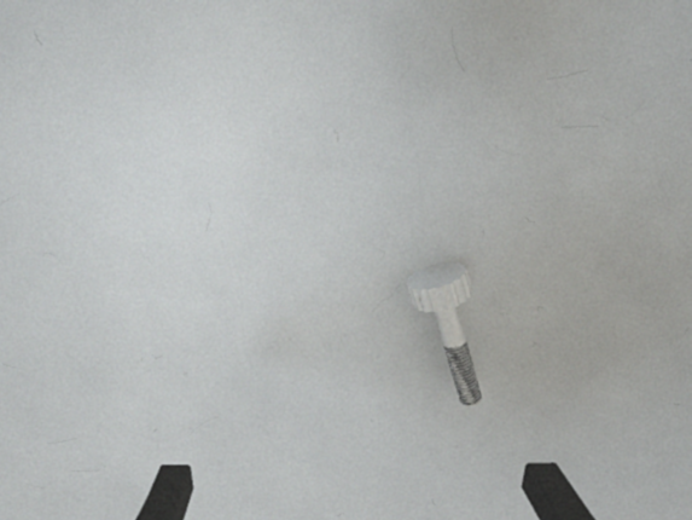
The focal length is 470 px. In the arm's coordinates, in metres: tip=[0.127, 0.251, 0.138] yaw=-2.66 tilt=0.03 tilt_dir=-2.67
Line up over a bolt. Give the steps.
Bolt: pixel (442, 298)
Going straight down, the gripper lands at: (335, 348)
Gap right in the image ≈ 0.031 m
Gap up in the image ≈ 0.027 m
Image right, in the arm's axes = (cos(yaw), sin(yaw)) = (cos(-2.66), sin(-2.66)) = (-0.886, -0.463)
Image up, in the arm's axes = (-sin(yaw), cos(yaw)) = (0.463, -0.886)
Move = gap right × image right + gap up × image up = 0.031 × (-0.886, -0.463) + 0.027 × (0.463, -0.886) = (-0.015, -0.038) m
Target = tip + move = (0.127, 0.251) + (-0.015, -0.038) = (0.112, 0.213) m
Distance to move = √((-0.015)² + (-0.038)²) = 0.041 m
Lined up to begin with (within 0.02 m)? 0.041 ≥ 0.02, so no
